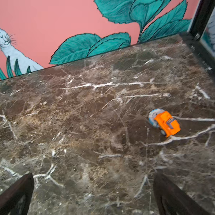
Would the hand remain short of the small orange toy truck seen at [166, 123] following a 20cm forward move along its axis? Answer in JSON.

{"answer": false}

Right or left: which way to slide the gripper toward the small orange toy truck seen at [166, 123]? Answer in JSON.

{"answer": "right"}

